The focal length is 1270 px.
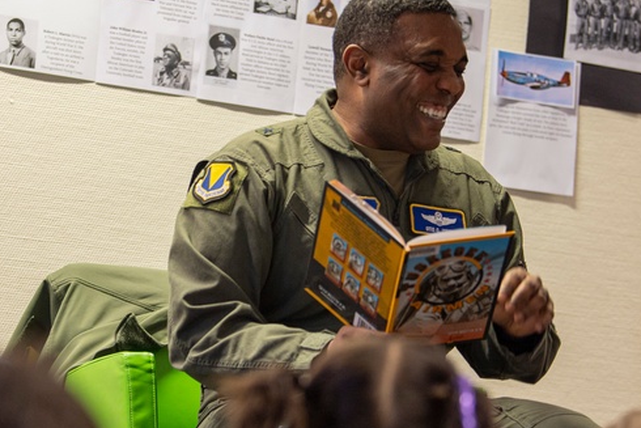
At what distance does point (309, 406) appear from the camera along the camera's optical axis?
1.35 m

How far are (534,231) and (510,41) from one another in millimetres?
441

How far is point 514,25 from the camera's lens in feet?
9.87

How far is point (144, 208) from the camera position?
2.69 m

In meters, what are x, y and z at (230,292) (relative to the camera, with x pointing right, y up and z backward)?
(-0.15, -0.13, -2.10)

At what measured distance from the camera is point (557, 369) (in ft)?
9.79

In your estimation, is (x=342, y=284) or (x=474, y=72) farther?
(x=474, y=72)

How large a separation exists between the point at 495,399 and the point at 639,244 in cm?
99

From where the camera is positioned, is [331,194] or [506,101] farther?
[506,101]

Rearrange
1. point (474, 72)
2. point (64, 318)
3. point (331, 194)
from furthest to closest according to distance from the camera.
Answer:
point (474, 72) → point (64, 318) → point (331, 194)

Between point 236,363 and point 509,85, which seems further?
point 509,85

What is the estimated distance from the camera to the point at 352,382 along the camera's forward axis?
1319mm

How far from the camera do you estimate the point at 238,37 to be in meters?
2.77

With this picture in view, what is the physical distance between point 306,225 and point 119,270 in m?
0.42

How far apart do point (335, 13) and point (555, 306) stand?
2.79ft

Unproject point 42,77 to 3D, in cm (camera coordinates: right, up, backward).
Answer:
(-58, 28, -262)

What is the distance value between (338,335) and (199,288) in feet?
1.06

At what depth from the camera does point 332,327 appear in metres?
2.25

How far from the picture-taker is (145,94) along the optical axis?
2691 mm

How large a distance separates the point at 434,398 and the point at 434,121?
1127mm

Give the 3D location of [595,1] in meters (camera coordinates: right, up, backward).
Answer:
(0.64, 0.50, -3.08)

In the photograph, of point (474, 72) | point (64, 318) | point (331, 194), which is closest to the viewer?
point (331, 194)

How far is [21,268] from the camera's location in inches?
101
